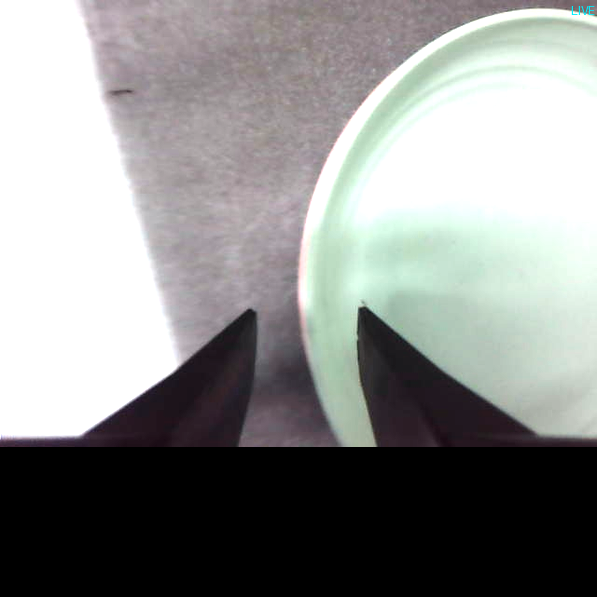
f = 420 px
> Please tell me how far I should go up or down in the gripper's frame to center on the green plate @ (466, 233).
4 mm up
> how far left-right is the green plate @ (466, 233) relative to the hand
66 mm right
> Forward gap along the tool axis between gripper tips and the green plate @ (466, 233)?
58 mm
